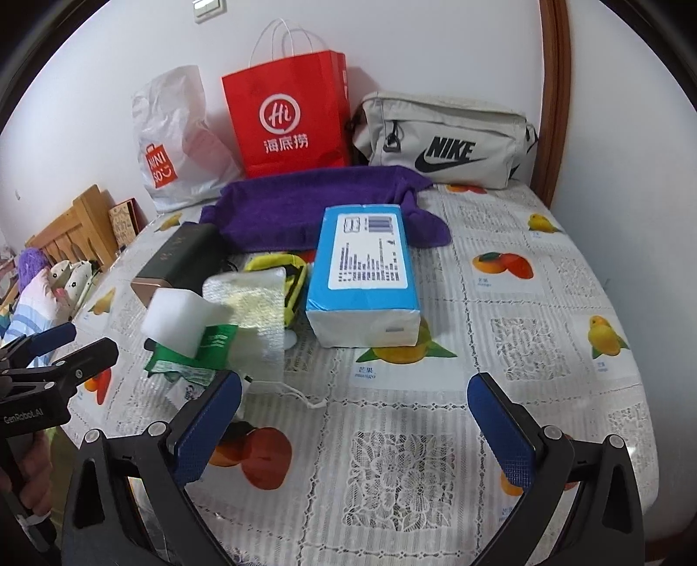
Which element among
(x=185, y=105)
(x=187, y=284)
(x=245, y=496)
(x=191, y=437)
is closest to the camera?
(x=191, y=437)

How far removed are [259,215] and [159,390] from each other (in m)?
0.322

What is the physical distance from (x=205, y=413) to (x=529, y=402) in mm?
233

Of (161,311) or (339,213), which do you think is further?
(339,213)

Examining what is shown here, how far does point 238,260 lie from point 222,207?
14.8 cm

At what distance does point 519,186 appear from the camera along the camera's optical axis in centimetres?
48.2

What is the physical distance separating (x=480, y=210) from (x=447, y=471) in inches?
15.56

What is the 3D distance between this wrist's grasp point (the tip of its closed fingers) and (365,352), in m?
0.108

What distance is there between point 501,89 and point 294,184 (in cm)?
53.1

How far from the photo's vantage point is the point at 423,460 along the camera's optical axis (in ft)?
0.545

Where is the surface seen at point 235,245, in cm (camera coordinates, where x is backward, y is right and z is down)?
(-34.1, -16.5, -7.0)

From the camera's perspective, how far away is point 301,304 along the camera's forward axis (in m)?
0.278

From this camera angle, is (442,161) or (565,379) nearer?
(565,379)

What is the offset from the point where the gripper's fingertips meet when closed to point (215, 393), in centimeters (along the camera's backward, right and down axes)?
(4.5, -5.2, -0.1)

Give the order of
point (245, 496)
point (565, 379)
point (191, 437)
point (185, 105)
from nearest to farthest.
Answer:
point (191, 437) < point (245, 496) < point (565, 379) < point (185, 105)

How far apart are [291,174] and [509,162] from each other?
1.420 ft

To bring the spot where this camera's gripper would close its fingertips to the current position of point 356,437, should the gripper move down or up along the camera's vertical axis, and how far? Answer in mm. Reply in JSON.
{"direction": "down", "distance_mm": 71}

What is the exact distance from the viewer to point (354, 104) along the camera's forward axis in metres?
0.491

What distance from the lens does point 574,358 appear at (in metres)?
0.199

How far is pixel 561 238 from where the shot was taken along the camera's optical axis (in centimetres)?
33.9

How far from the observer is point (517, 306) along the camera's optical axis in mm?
254

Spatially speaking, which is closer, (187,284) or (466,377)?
(466,377)

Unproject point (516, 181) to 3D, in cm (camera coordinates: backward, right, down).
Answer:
(-50.4, 38.0, -26.8)

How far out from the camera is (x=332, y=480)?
0.160 meters

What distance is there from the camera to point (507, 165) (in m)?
0.425

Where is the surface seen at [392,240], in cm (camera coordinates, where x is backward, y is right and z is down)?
(-25.1, 3.6, -5.3)

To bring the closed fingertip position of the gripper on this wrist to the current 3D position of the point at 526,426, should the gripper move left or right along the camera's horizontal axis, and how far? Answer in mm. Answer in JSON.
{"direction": "right", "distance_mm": 54}
